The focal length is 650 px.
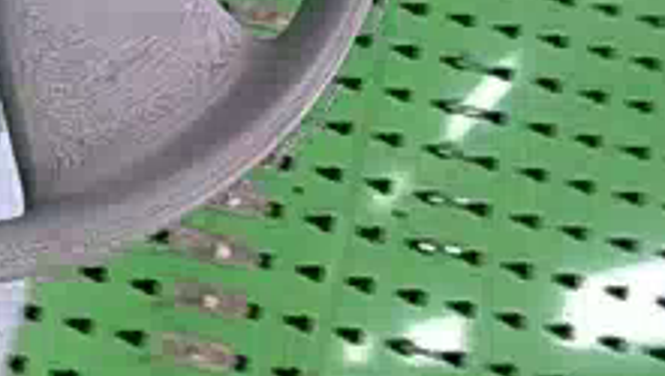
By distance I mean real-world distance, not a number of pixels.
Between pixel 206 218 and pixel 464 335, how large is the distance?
0.885ft

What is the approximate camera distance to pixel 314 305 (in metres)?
0.61

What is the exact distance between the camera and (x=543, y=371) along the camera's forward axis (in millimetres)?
628

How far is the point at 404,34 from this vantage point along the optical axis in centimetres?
70.5

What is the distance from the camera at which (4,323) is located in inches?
20.68

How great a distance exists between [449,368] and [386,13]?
36.6 cm

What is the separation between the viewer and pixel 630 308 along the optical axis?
2.163ft

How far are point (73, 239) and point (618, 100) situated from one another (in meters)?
0.68

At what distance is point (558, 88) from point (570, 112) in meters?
0.03

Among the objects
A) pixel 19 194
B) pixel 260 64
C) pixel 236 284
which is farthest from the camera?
pixel 236 284

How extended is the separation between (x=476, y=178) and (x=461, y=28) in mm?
163

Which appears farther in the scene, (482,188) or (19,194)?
(482,188)

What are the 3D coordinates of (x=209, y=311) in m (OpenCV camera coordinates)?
(-0.115, 0.115, 0.592)

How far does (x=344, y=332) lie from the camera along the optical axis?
24.48 inches

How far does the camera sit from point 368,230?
0.65m

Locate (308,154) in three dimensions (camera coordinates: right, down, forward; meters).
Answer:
(-0.026, -0.031, 0.652)

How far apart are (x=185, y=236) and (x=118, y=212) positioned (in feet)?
1.52

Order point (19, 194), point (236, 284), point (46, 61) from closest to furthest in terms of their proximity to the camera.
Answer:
point (46, 61) < point (19, 194) < point (236, 284)

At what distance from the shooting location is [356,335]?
625 millimetres

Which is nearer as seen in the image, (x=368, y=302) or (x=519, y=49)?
(x=368, y=302)

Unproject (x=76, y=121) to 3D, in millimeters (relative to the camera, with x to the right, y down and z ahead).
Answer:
(-68, -18, 167)

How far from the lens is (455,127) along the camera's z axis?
684 millimetres
